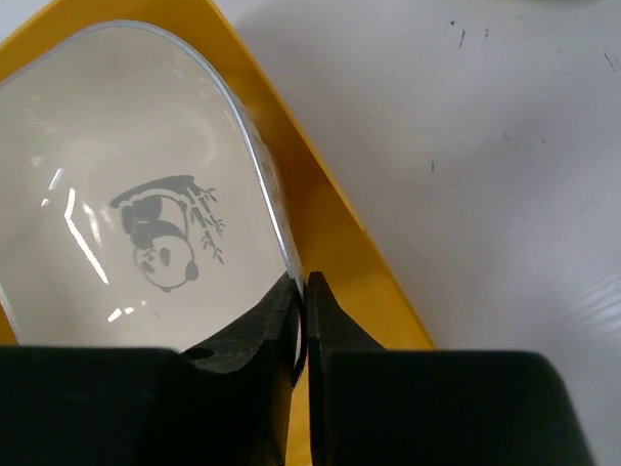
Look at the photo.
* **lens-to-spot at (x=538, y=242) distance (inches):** 10
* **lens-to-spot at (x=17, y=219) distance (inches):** 8
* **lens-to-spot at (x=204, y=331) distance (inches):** 7
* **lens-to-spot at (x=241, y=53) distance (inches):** 7
